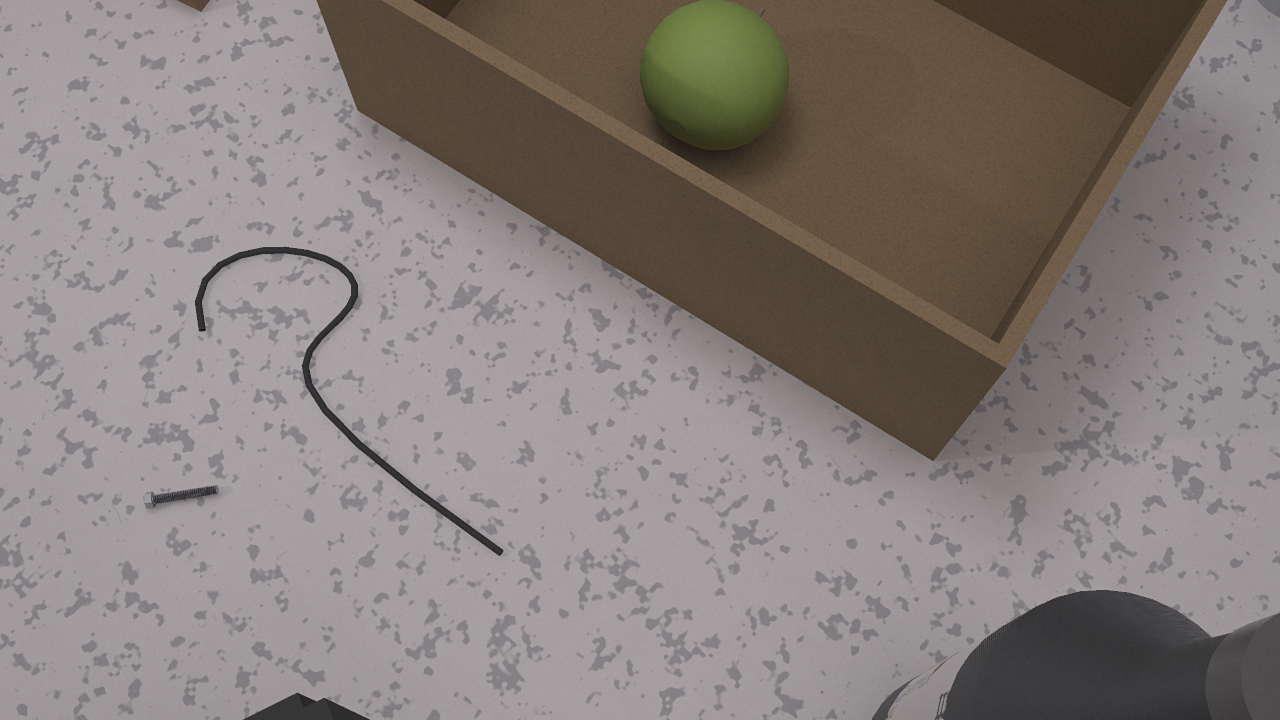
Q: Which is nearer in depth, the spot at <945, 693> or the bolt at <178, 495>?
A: spot at <945, 693>
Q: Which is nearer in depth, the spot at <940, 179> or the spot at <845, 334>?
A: spot at <845, 334>
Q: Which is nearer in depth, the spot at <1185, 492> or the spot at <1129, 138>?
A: spot at <1129, 138>
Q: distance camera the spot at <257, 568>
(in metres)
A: 0.564
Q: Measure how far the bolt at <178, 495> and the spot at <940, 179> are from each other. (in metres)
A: 0.354
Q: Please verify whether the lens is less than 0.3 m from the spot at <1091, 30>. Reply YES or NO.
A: NO
